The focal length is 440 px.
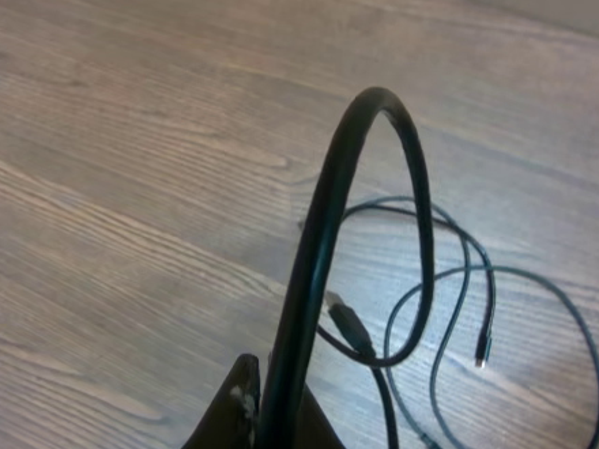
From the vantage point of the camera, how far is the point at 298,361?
0.068 m

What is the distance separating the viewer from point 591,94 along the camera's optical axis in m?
0.483

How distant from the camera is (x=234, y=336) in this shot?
43.1 cm

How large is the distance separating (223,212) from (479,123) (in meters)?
0.285

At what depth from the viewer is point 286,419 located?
0.066 meters

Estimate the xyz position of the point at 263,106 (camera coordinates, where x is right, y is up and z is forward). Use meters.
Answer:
(-0.040, 0.129, 0.481)

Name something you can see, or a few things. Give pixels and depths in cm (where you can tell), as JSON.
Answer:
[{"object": "plug", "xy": [346, 323], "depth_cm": 42.9}, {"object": "cable", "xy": [313, 275]}]

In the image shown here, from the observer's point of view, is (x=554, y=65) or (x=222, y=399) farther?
(x=554, y=65)

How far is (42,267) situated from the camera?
445 millimetres

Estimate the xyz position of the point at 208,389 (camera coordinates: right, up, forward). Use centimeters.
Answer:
(-8.8, -15.9, 42.1)

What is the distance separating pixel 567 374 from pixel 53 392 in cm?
49.1

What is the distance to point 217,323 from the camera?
434 mm

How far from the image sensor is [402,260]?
1.466ft

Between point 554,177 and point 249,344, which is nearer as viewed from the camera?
point 249,344

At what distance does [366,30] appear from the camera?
0.501 meters

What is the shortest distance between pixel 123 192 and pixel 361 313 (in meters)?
0.278

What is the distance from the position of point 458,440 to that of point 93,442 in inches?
13.50

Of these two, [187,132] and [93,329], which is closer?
[93,329]
